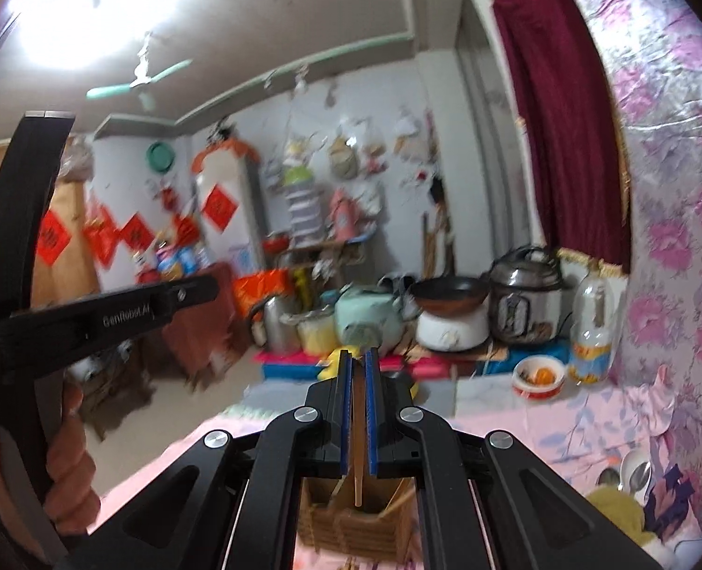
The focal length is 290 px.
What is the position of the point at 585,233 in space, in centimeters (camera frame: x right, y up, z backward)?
(64.1, 14.3, -58.7)

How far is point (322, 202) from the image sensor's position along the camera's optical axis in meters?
2.329

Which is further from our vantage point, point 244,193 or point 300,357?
point 244,193

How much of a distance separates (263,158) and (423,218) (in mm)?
1552

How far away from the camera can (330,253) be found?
2.114 meters

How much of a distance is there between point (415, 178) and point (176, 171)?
2460 mm

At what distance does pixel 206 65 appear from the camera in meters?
1.390

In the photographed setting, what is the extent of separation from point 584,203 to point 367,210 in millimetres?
1760

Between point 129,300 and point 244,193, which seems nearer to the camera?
point 129,300

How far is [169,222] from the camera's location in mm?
2483

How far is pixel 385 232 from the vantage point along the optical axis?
235.5cm

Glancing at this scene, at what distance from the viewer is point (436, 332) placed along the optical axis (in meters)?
0.789

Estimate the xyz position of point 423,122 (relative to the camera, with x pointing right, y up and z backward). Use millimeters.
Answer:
(566, 1289, -1974)

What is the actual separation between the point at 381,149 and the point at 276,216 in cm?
111.5

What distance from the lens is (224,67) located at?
4.942 feet

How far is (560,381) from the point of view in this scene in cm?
44.7

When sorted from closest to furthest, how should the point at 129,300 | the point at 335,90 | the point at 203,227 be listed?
the point at 129,300, the point at 335,90, the point at 203,227
